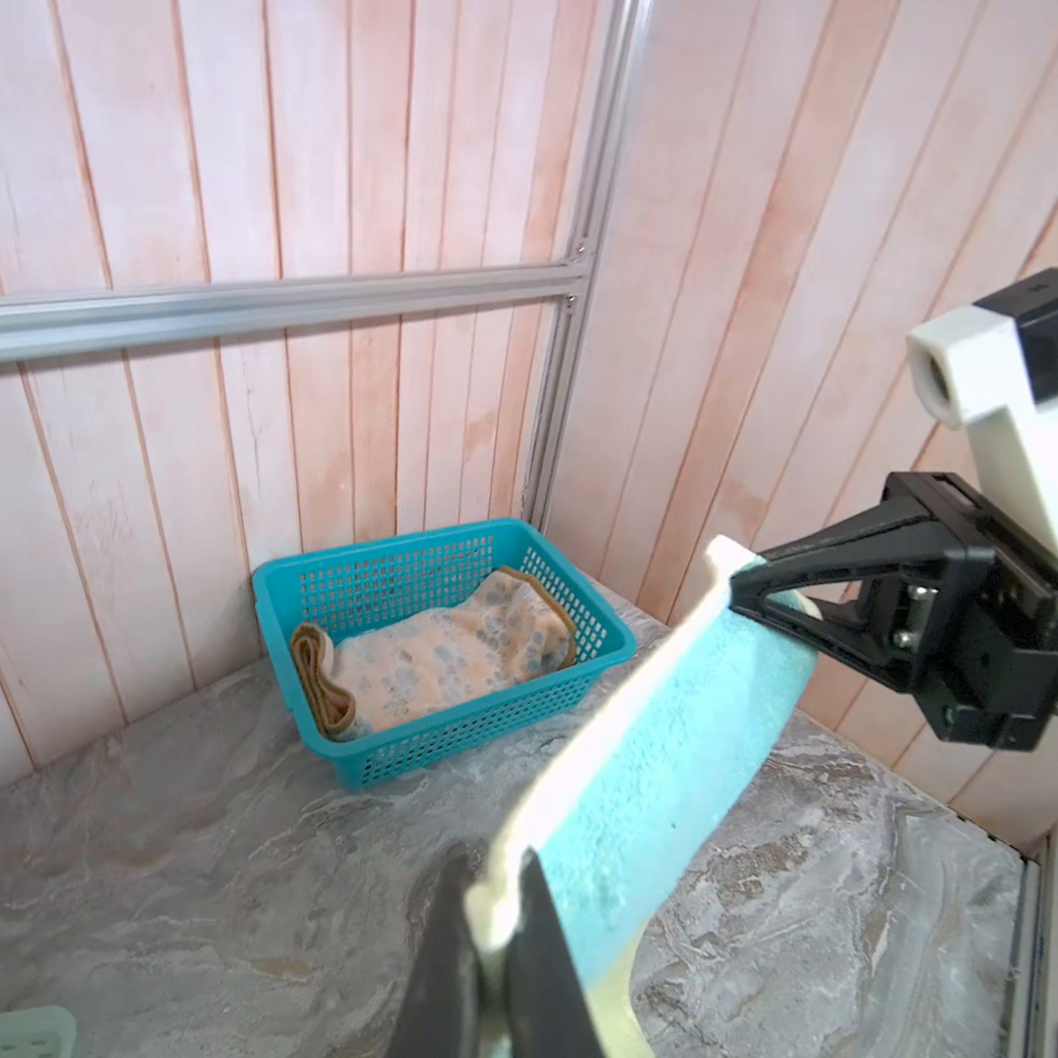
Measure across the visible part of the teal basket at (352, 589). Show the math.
Real size: about 35.3 cm
Opposite edges: (279, 686), (590, 583)
Apparent size = sqrt((590 - 279)^2 + (686 - 583)^2) = 328 px
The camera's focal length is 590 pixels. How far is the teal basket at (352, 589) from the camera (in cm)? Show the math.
Depth = focal length * real size / apparent size = 590 * 35.3 / 328 = 63.5 cm
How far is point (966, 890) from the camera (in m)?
0.57
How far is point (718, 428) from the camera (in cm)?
76.5
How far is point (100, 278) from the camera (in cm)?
43.7
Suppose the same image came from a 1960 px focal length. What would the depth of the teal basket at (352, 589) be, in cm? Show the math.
Depth = focal length * real size / apparent size = 1960 * 35.3 / 328 = 210.9 cm
